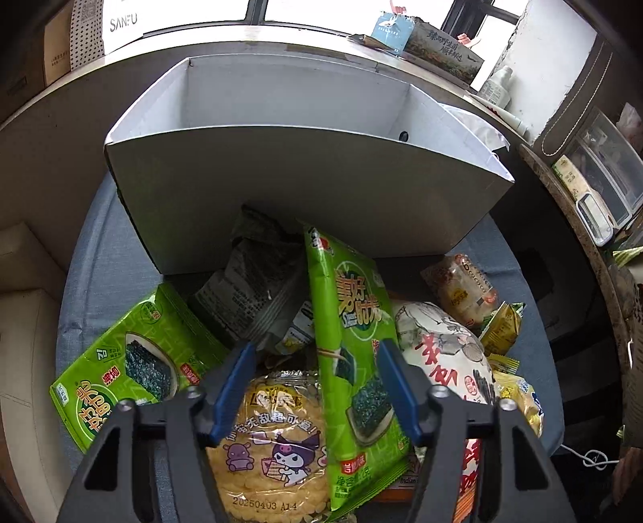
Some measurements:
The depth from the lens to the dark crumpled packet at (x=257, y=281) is 13 centimeters.
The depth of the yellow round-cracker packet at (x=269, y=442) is 10 centimeters.
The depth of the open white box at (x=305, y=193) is 13 centimeters.
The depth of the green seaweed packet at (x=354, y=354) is 10 centimeters.
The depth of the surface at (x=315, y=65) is 21 centimeters.
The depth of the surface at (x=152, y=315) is 14 centimeters.
